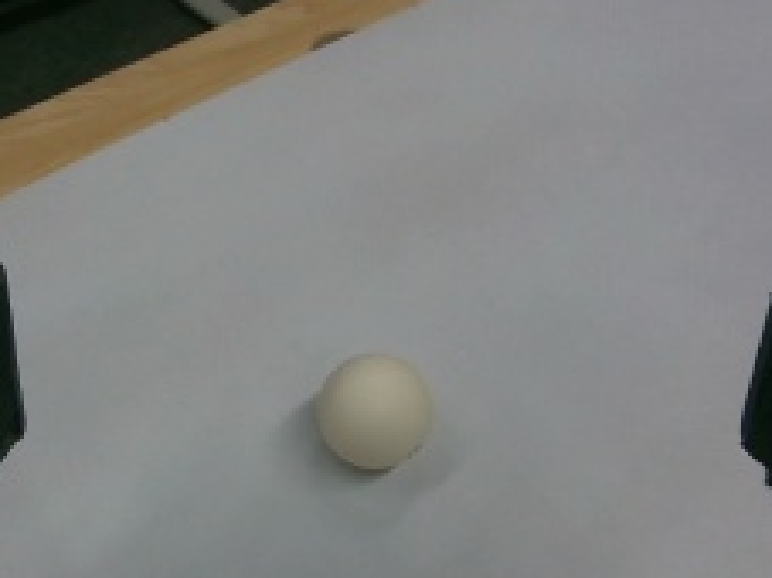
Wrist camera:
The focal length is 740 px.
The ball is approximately 0.041 m in width.
